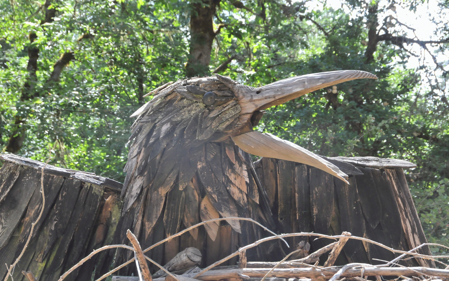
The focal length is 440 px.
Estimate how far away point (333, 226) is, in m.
4.141
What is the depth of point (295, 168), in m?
4.180
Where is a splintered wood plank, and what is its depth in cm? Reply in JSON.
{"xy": [408, 214], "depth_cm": 410.3}
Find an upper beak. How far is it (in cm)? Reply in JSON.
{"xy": [288, 87], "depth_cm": 337.5}
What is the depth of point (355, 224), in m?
4.064
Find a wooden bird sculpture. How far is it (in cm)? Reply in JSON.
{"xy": [209, 154], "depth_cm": 351.8}
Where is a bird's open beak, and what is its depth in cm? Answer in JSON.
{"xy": [277, 98], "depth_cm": 338.3}
